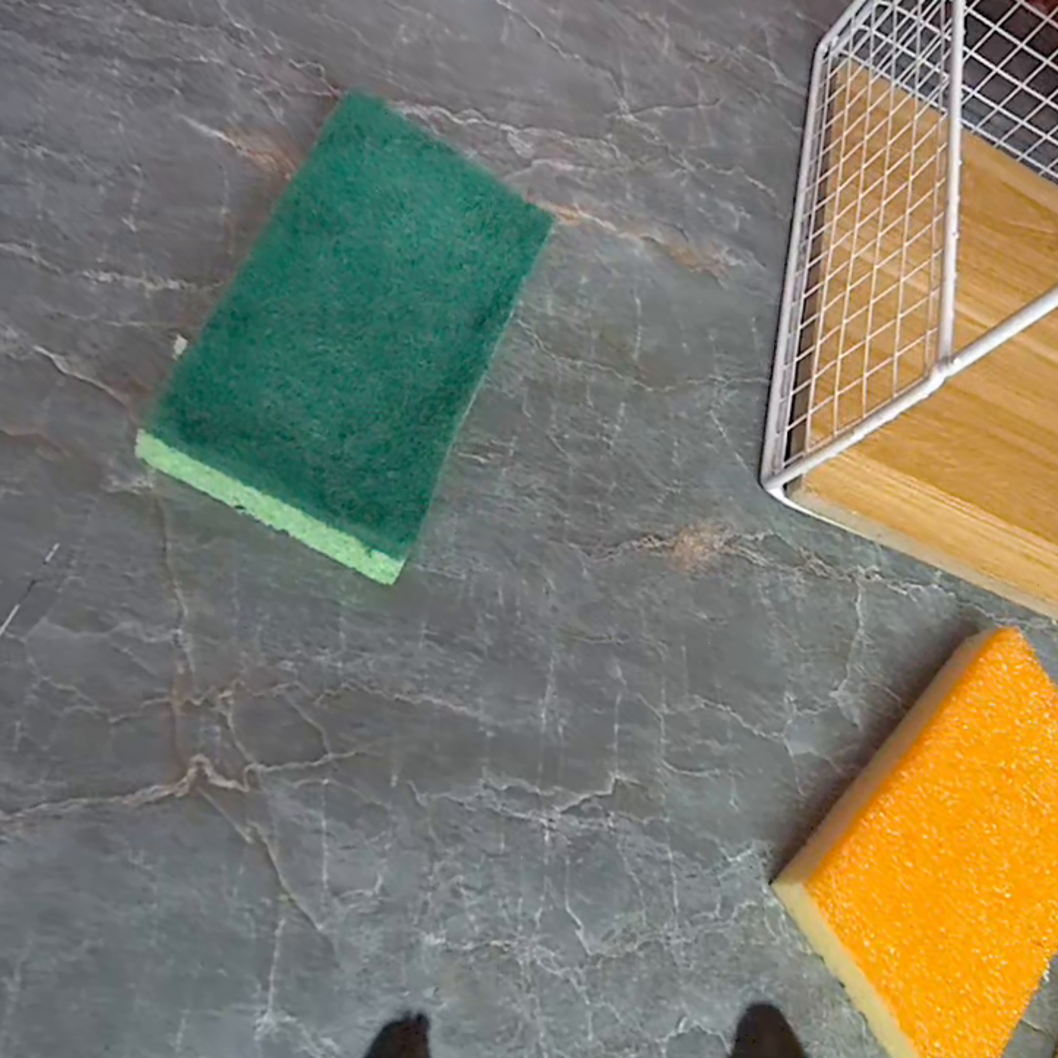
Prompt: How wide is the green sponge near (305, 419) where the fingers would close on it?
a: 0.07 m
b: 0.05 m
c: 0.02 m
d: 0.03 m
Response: a: 0.07 m

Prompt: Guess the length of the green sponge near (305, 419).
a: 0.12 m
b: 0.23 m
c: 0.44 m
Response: a: 0.12 m

